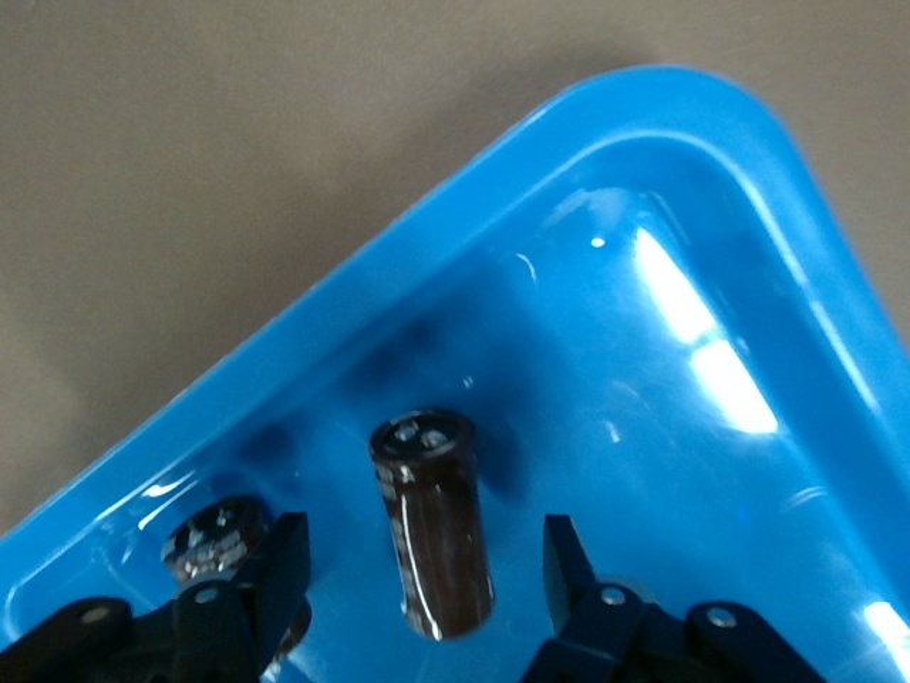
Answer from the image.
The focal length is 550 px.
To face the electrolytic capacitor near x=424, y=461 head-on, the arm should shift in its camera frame up.
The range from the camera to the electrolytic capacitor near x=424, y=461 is 5.4 in.
